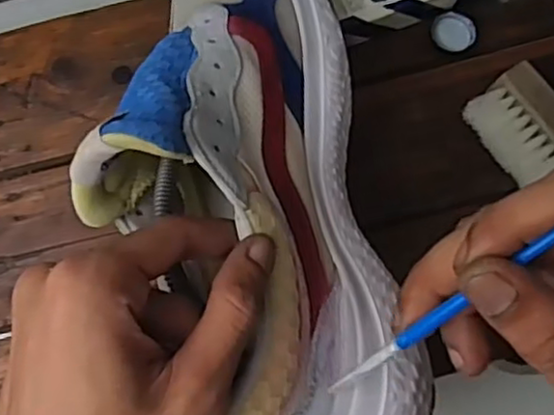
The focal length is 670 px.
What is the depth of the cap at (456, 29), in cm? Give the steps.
Opposite edges: (430, 32), (477, 32)
True span ≈ 3.1 cm
Span in pixels = 477 − 430 = 47 px
Depth = focal length × true span ÷ span in pixels = 670 × 3.1 ÷ 47 = 44.2 cm
